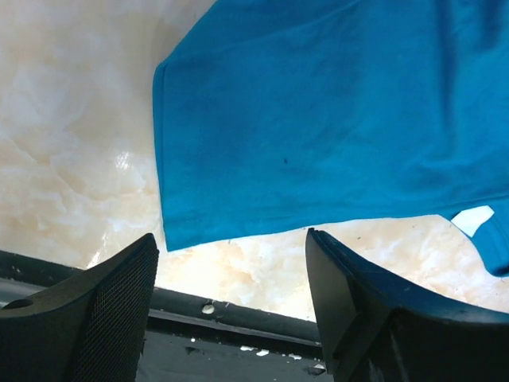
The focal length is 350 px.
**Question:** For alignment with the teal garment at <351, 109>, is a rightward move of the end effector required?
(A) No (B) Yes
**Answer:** (B)

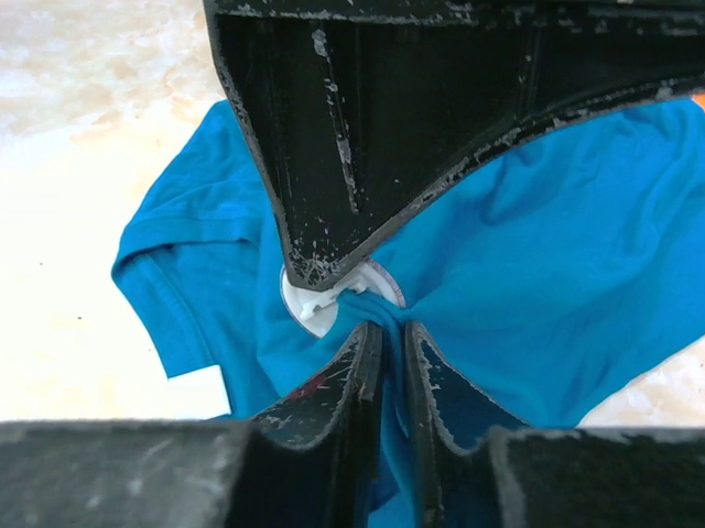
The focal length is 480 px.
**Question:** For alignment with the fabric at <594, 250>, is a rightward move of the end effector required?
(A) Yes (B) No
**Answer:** (A)

